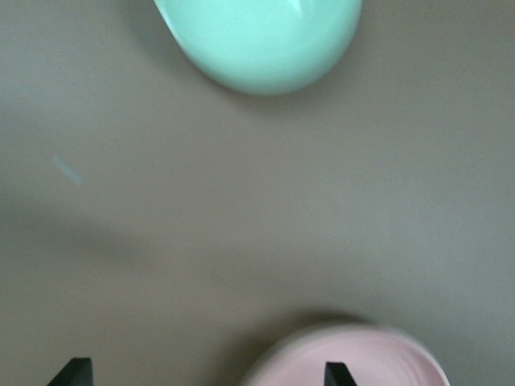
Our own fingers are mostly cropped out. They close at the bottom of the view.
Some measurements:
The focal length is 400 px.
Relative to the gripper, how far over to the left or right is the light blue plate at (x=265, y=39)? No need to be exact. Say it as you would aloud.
three centimetres to the right

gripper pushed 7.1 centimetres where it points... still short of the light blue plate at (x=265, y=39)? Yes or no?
yes

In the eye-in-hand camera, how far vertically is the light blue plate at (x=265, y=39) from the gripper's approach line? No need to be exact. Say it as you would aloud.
nineteen centimetres up

